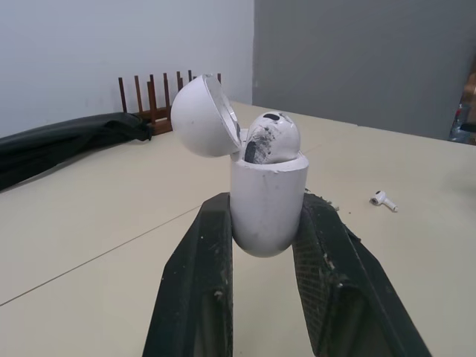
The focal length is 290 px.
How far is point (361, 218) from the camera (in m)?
0.29
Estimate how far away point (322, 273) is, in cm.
6.3
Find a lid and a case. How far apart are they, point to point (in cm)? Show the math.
Lid: pixel (201, 116), depth ≈ 6.9 cm
Case: pixel (267, 201), depth ≈ 7.3 cm
Offset in the image plane ≈ 2.6 cm
Depth offset = 7.3 - 6.9 = 0.4 cm
Total distance = √(offset in the image plane² + depth offset²) = √(2.6² + 0.4²) = 2.6 cm
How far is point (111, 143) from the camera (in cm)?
48.4
